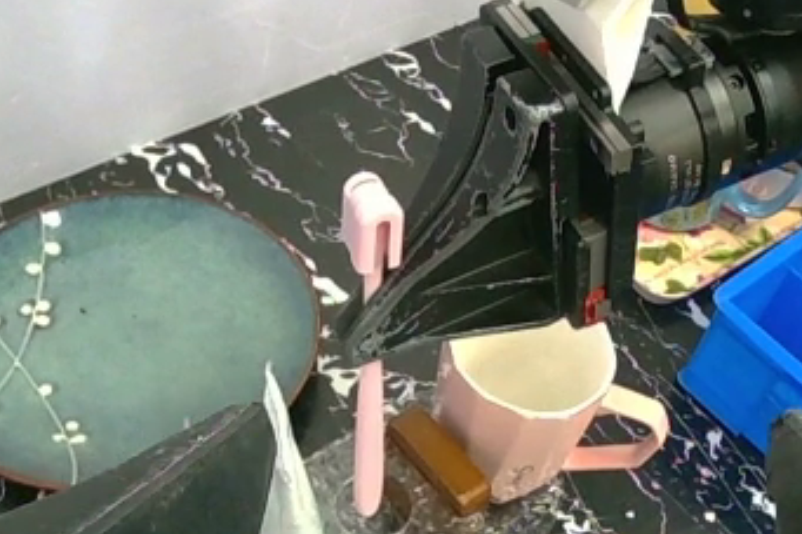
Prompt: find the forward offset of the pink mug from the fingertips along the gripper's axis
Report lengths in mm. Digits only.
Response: 167

